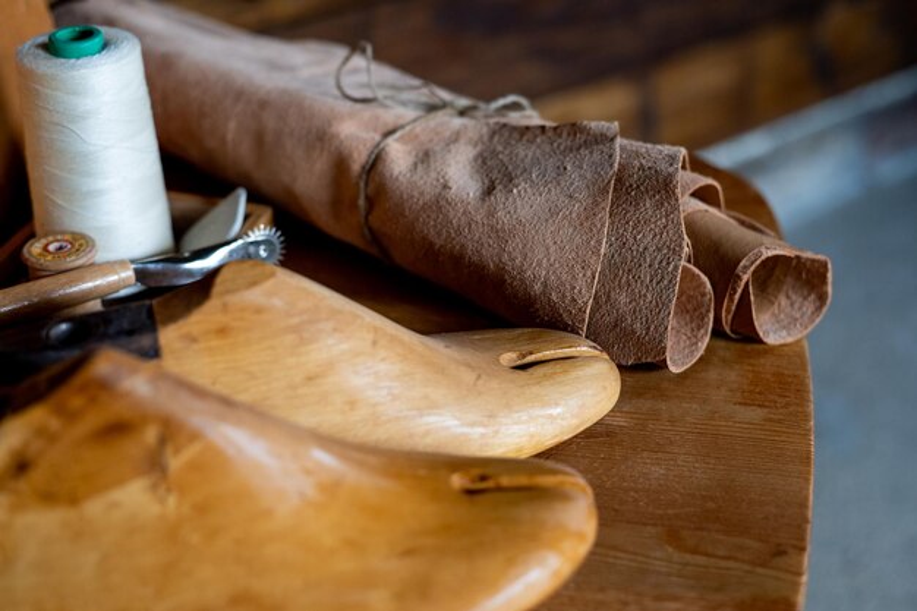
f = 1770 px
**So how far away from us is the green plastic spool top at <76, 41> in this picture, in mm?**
865 mm.

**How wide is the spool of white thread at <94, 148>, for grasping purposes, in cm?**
6.4 cm.

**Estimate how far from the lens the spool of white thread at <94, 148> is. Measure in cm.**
88.2 cm.

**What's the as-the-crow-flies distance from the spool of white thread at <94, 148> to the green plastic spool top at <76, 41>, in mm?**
54 mm.

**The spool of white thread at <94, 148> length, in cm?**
11.7 cm.

